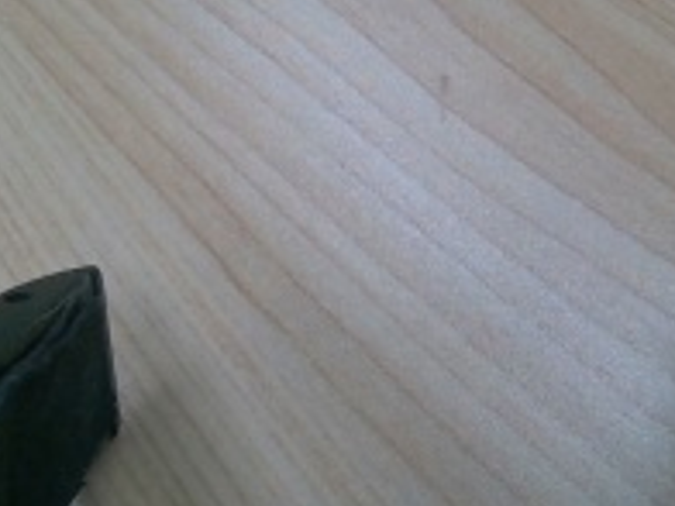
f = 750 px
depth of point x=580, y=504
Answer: around 9.4 centimetres
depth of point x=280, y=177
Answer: around 11.7 centimetres
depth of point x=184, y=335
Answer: around 10.6 centimetres
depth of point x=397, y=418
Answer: around 10.0 centimetres
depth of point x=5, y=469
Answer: around 6.2 centimetres
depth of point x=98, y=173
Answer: around 11.9 centimetres
